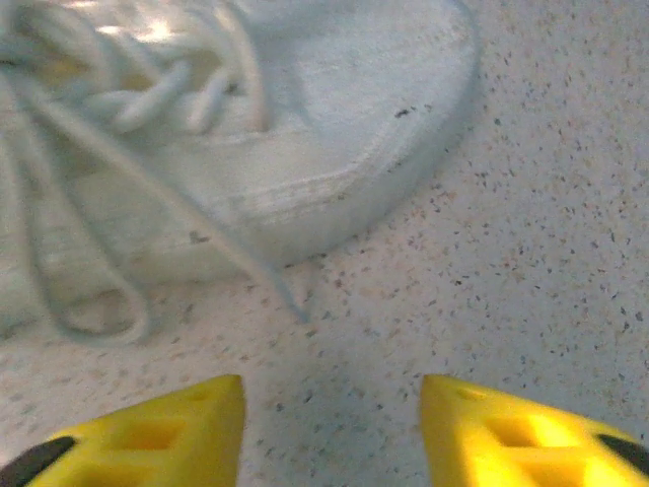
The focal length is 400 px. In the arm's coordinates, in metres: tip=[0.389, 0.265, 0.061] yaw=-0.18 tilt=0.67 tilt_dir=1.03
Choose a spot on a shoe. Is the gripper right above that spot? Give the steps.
Shoe: pixel (206, 141)
Going straight down, the gripper lands at: (292, 367)
Offset right in the image ≈ -0.031 m
Offset up in the image ≈ 0.065 m
Image right, in the arm's axes = (cos(yaw), sin(yaw)) = (cos(-0.18), sin(-0.18)) = (0.984, -0.179)
Image up, in the arm's axes = (-sin(yaw), cos(yaw)) = (0.179, 0.984)
Move = offset right × image right + offset up × image up = -0.031 × (0.984, -0.179) + 0.065 × (0.179, 0.984) = (-0.019, 0.070) m
Target = tip + move = (0.389, 0.265) + (-0.019, 0.070) = (0.370, 0.335) m
Length of the move = √((-0.019)² + 0.070²) = 0.073 m
Lined up (within 0.02 m)? 0.073 ≥ 0.02, so no
